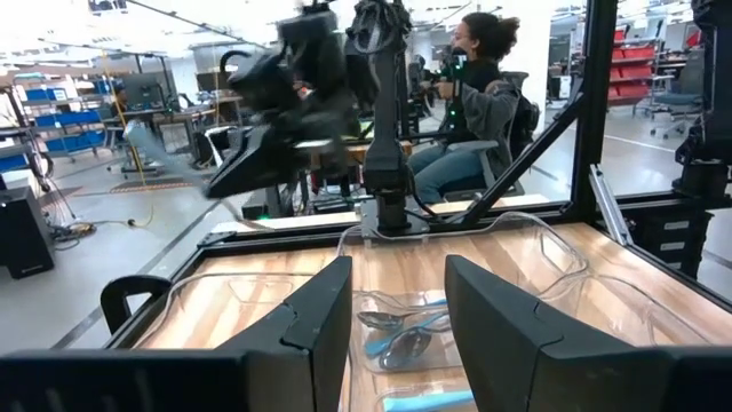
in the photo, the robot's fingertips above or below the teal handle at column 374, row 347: Above.
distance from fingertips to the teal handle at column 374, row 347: 35 centimeters.
